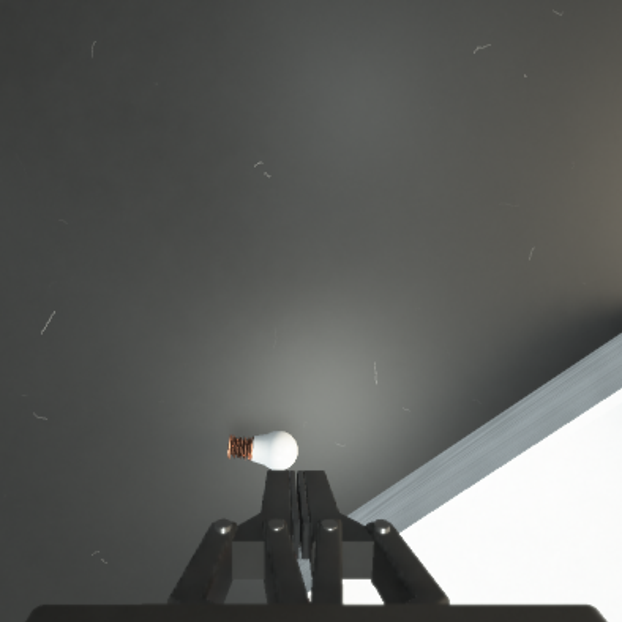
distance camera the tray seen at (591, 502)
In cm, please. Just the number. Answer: 27.0
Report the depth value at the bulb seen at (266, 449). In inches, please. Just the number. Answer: 9.4
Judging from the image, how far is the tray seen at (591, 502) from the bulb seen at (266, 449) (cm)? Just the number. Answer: 17.3
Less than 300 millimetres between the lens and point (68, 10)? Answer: yes
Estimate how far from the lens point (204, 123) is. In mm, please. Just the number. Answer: 225
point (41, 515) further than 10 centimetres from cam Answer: yes
